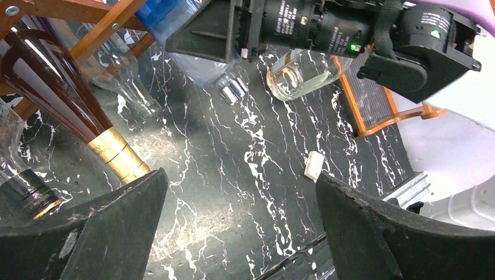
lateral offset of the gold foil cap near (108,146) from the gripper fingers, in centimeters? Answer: left by 12.4 centimeters
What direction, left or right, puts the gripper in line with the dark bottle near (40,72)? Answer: left
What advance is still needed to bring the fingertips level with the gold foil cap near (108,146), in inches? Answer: 2.6 inches
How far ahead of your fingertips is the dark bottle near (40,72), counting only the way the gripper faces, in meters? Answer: 0.096 meters
